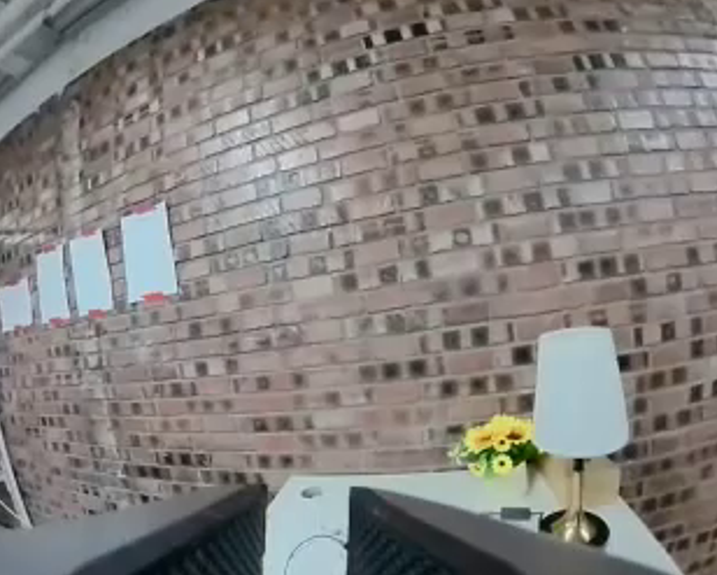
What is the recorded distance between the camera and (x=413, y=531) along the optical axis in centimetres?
7.8

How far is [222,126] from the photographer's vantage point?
979 millimetres

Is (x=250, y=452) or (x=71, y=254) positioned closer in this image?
(x=250, y=452)

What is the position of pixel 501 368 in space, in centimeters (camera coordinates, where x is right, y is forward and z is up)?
(36.2, 84.8, -19.9)

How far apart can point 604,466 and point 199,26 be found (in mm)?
1694

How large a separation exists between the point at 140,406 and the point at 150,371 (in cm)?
14.2

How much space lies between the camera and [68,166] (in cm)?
109.5

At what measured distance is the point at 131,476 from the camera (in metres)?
1.026

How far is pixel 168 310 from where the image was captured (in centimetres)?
100.0

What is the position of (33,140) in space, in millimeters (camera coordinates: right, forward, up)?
(-1446, 1145, 711)

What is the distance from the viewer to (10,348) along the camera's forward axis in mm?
1155

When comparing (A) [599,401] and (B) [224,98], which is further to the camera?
(B) [224,98]

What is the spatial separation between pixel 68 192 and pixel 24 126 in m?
0.601

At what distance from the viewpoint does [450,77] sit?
0.877m

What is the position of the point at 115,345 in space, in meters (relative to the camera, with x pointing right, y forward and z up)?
(-0.847, 1.037, -0.197)

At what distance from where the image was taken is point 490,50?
0.861 meters

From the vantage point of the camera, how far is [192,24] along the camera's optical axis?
101.1 centimetres

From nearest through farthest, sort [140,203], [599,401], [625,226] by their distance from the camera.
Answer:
1. [599,401]
2. [625,226]
3. [140,203]

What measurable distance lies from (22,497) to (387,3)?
8.851 feet

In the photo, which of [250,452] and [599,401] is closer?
[599,401]

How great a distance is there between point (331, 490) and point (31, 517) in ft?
5.988

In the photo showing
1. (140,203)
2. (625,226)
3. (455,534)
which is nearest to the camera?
(455,534)

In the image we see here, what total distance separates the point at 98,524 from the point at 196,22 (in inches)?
57.88
